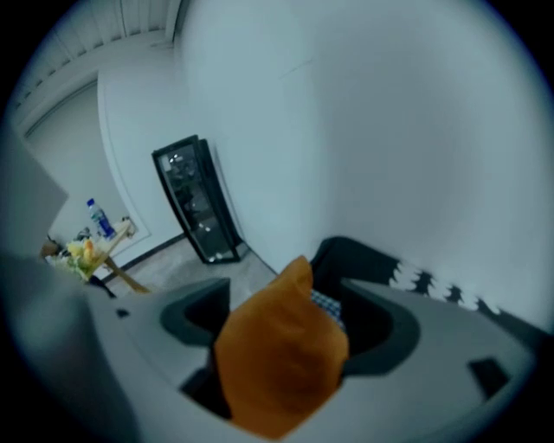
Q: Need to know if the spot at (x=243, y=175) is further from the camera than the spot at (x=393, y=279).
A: Yes
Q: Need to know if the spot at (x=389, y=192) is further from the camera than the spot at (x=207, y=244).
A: No
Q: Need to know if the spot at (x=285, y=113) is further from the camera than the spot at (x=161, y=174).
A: No
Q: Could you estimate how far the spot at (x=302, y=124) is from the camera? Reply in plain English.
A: Looks like 23.3 centimetres.
